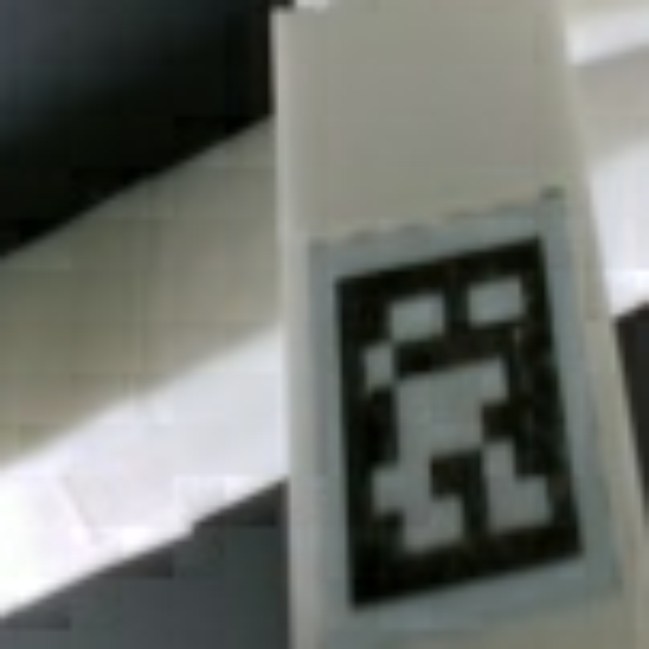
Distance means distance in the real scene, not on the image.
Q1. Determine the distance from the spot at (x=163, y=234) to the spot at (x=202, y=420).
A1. 22 mm

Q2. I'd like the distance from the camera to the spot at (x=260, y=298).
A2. 168 mm

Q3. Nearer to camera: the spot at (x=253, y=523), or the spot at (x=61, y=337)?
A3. The spot at (x=61, y=337)

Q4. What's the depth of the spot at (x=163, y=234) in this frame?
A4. 182 mm

